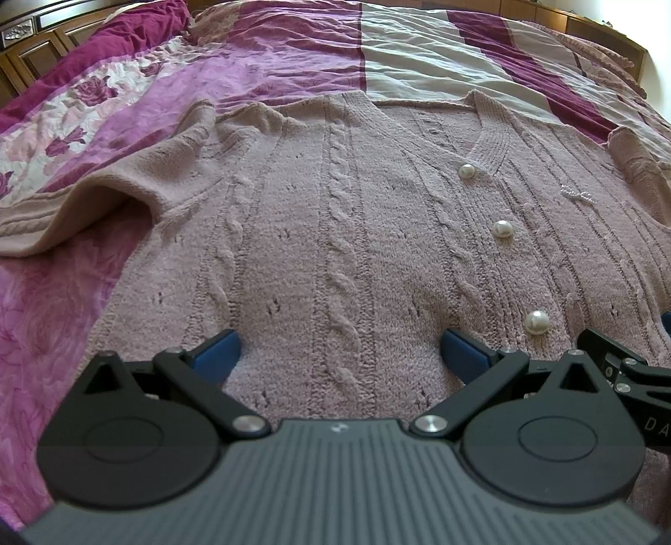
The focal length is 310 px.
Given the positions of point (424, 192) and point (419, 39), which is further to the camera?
point (419, 39)

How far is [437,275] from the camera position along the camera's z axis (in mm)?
161

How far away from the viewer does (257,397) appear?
0.119m

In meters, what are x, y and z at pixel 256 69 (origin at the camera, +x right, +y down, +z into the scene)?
(-0.147, -0.330, 0.464)

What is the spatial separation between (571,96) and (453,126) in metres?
0.410

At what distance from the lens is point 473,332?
0.447 feet

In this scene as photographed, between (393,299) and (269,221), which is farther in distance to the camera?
(269,221)

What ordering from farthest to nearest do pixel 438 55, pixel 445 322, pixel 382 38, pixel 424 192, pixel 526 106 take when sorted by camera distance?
pixel 382 38
pixel 438 55
pixel 526 106
pixel 424 192
pixel 445 322

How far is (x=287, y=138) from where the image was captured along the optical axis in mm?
282

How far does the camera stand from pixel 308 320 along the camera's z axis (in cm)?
14.6

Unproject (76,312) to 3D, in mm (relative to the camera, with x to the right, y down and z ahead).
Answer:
(-166, 35, 142)

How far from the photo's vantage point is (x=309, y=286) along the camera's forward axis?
0.159 m

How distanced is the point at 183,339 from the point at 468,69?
0.596m

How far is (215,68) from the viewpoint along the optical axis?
49.4 centimetres

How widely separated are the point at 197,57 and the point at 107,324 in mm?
770

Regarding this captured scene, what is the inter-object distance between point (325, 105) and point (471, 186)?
0.615 ft

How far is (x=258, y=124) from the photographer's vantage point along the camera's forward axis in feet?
0.964

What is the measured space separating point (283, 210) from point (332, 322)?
0.093 metres

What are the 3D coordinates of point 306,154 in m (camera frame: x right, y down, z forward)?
(-0.028, -0.088, 0.257)

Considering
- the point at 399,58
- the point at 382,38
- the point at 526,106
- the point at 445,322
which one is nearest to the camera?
the point at 445,322

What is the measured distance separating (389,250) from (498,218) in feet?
0.275

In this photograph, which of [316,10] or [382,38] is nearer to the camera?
[382,38]

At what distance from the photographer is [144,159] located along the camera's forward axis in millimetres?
189
